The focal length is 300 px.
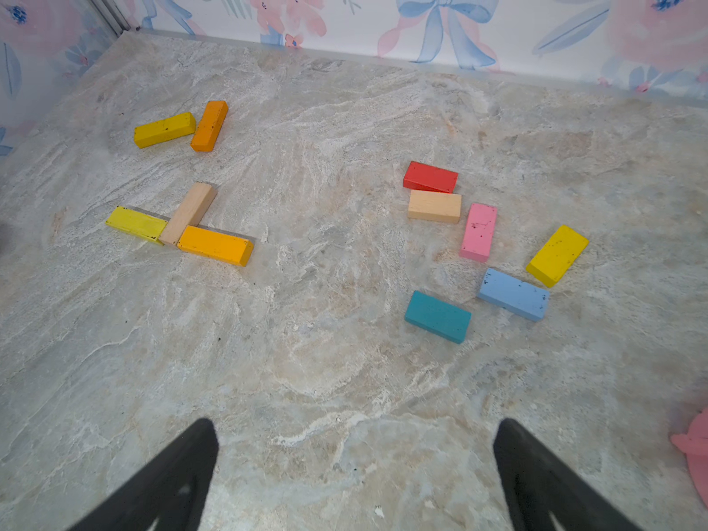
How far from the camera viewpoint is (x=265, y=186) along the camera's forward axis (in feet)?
1.338

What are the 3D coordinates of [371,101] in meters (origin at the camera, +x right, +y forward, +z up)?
(0.026, 0.451, 0.233)

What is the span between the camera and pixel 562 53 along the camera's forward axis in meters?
0.416

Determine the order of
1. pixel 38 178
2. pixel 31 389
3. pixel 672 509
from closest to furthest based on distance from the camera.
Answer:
pixel 672 509, pixel 31 389, pixel 38 178

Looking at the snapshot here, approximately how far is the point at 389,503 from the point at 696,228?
0.412 metres

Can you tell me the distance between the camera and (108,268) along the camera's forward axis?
385 millimetres

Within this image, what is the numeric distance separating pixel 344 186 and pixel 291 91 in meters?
0.207

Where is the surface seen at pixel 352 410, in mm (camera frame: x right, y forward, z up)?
(-2, 285, -130)

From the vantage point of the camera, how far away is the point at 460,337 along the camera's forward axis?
11.31 inches

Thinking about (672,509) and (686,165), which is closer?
(672,509)

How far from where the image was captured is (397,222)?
0.361 m

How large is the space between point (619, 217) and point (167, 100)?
675 mm

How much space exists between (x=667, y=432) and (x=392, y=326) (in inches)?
9.69

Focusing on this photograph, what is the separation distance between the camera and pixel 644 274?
302 millimetres

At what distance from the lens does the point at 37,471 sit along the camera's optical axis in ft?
0.978

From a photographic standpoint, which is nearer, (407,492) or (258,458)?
(407,492)

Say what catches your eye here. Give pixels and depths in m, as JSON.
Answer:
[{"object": "yellow brick", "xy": [136, 224], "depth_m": 0.391}, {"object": "tan brick", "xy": [189, 213], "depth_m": 0.387}, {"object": "amber brick", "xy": [215, 245], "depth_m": 0.361}]

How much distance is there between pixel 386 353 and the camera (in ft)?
0.990
